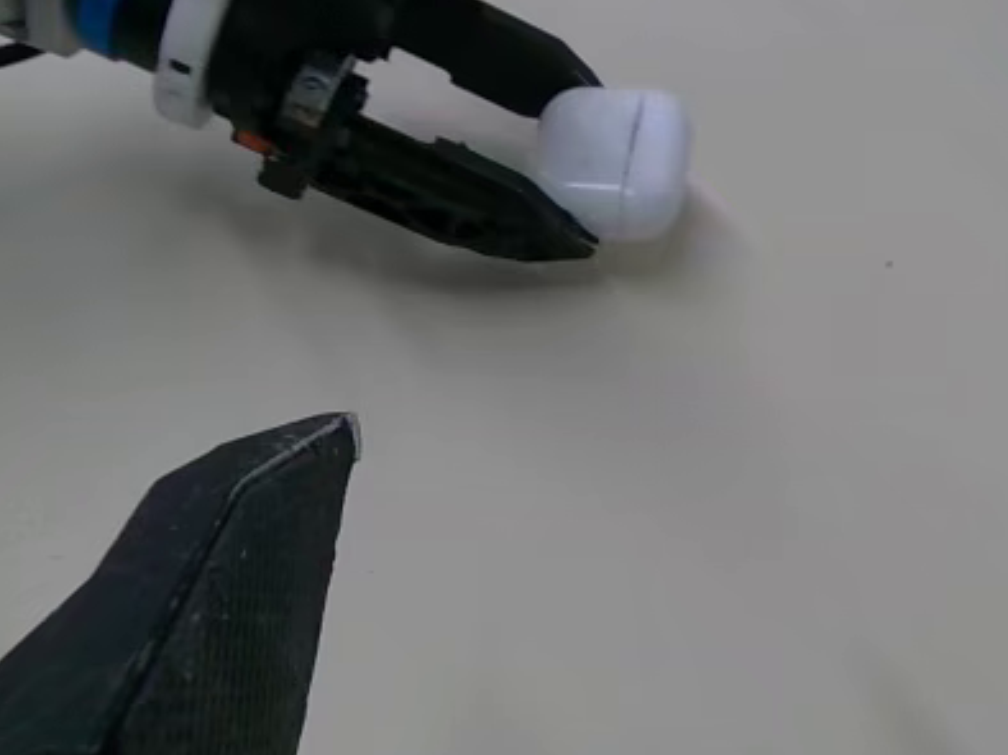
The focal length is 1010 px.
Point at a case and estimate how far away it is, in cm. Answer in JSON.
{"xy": [620, 159], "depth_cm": 27.2}
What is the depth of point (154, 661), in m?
0.061
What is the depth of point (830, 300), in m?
0.276
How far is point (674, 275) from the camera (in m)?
0.278
